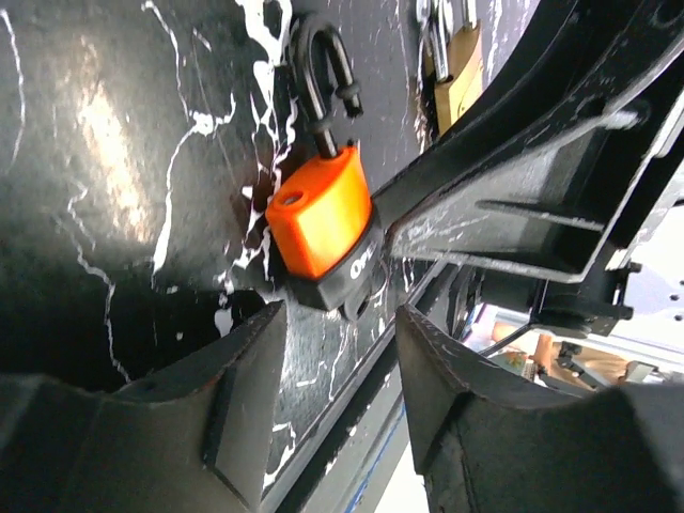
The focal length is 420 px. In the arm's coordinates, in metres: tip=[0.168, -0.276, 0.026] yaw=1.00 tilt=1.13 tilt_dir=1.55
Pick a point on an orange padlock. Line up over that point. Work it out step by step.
Orange padlock: at (324, 223)
Spot straight below the gripper: (328, 311)
Offset right in the image ≈ -0.007 m
Offset up in the image ≈ 0.035 m
Image right, in the arm's axes = (cos(yaw), sin(yaw)) = (cos(1.00), sin(1.00)) = (0.540, 0.841)
Image up, in the arm's axes = (-sin(yaw), cos(yaw)) = (-0.841, 0.540)
Move = offset right × image right + offset up × image up = -0.007 × (0.540, 0.841) + 0.035 × (-0.841, 0.540) = (-0.033, 0.013) m
Target = tip + move = (0.168, -0.276) + (-0.033, 0.013) = (0.135, -0.263) m
Length of the move = √((-0.033)² + 0.013²) = 0.035 m
Lined up before the move (within 0.02 m)? 0.035 ≥ 0.02, so no
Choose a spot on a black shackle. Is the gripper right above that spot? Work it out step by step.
Black shackle: at (314, 27)
Spot straight below the gripper: (328, 311)
Offset right in the image ≈ 0.010 m, ignoring height (the point only appears left of the landing spot because of the viewpoint)
Offset up in the image ≈ 0.093 m
Image right, in the arm's axes = (cos(yaw), sin(yaw)) = (cos(1.00), sin(1.00)) = (0.540, 0.841)
Image up, in the arm's axes = (-sin(yaw), cos(yaw)) = (-0.841, 0.540)
Move = offset right × image right + offset up × image up = 0.010 × (0.540, 0.841) + 0.093 × (-0.841, 0.540) = (-0.073, 0.059) m
Target = tip + move = (0.168, -0.276) + (-0.073, 0.059) = (0.095, -0.217) m
Length of the move = √((-0.073)² + 0.059²) = 0.094 m
Lined up (within 0.02 m)? 0.094 ≥ 0.02, so no
